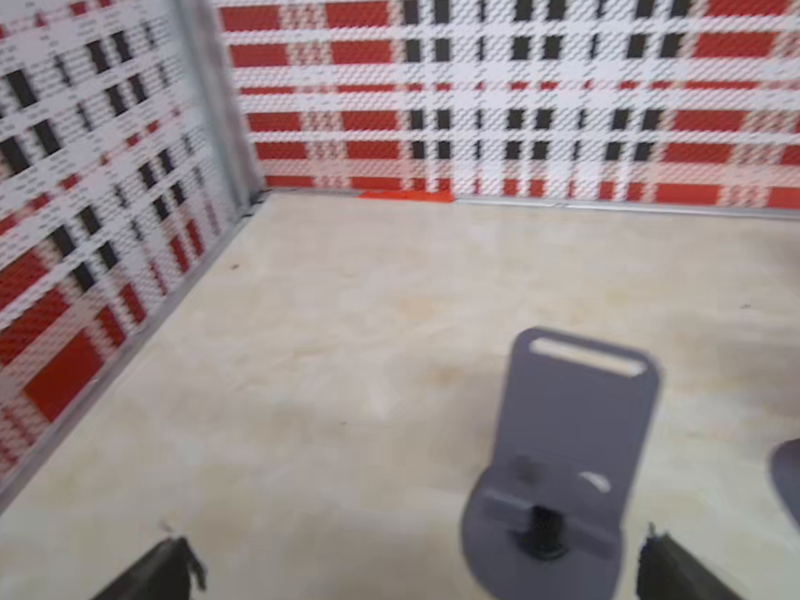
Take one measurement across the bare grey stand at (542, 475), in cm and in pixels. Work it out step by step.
Actual span: about 5.6 cm
Endpoints: (489, 463), (628, 496)
Span in the image = sqrt((628 - 489)^2 + (496 - 463)^2) = 143 px
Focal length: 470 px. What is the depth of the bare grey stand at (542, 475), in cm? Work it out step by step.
Depth = focal length * actual span / span in the image = 470 * 5.6 / 143 = 18.4 cm
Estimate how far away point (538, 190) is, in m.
0.564
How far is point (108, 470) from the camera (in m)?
0.297
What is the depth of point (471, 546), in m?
0.250
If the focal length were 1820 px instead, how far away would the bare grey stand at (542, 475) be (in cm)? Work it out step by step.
Depth = focal length * actual span / span in the image = 1820 * 5.6 / 143 = 71.3 cm
